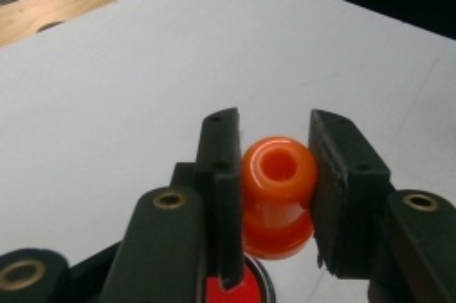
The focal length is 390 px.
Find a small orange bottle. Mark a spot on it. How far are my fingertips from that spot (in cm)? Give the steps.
Where the fingertips would meet: at (264, 163), depth ≈ 10.8 cm
Small orange bottle: at (280, 175), depth ≈ 9.8 cm
Forward = object depth − fingertip depth = 9.8 − 10.8 = -1.0 cm
Right of the fingertips ≈ 0.4 cm
Down from the fingertips ≈ 0.3 cm
Straight-line distance = √(forward² + right² + down²) = √((-1.0)² + 0.4² + 0.3²) = 1.1 cm
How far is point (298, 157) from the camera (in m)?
0.096
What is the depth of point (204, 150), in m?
0.083
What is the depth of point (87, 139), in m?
0.248
